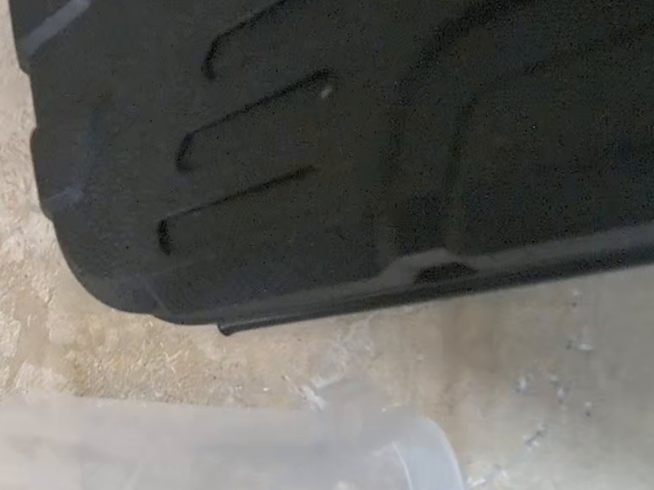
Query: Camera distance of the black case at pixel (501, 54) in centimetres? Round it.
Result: Approximately 8 centimetres
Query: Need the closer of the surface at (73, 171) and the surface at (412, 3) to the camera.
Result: The surface at (412, 3)
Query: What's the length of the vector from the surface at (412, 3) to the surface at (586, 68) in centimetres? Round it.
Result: Approximately 2 centimetres
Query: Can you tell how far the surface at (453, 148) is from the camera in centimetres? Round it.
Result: Approximately 8 centimetres
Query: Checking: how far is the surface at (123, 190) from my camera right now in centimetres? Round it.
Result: Approximately 11 centimetres
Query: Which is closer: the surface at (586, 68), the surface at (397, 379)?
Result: The surface at (586, 68)
